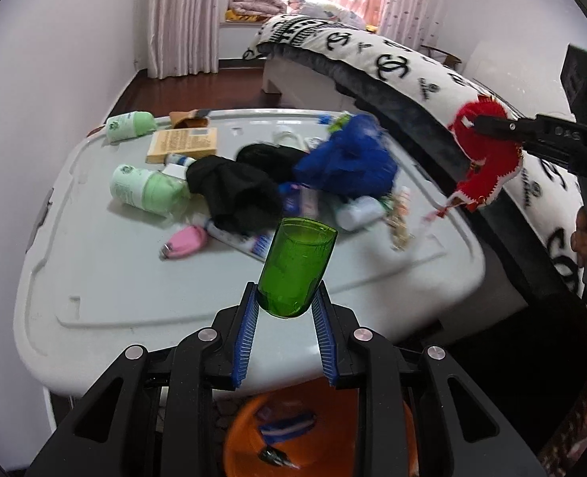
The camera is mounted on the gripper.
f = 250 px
Report the depth value at the bench @ <133, 290>. Tell me briefly. Depth: 19.6 cm.
What is the Euclidean distance between the bench @ <133, 290> and the green cup @ <296, 267>? Tell me briefly. Looks like 18.4 cm.
What distance separates the green cup @ <296, 267> from the camera? Tell me briefly. Its depth is about 10.5 cm.
